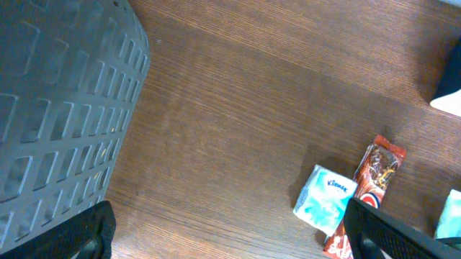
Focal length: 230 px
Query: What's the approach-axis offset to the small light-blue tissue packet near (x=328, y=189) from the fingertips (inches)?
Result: 6.3in
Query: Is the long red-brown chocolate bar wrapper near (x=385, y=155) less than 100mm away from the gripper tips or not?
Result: No
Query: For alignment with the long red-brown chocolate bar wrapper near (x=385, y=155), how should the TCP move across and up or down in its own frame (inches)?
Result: Right: 7.8in / down: 3.5in
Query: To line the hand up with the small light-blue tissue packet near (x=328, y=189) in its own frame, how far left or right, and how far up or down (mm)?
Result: Right: 123mm / down: 125mm
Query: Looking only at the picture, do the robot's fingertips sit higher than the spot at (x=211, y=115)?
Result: No
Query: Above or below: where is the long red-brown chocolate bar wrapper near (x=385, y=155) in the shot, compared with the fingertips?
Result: Above
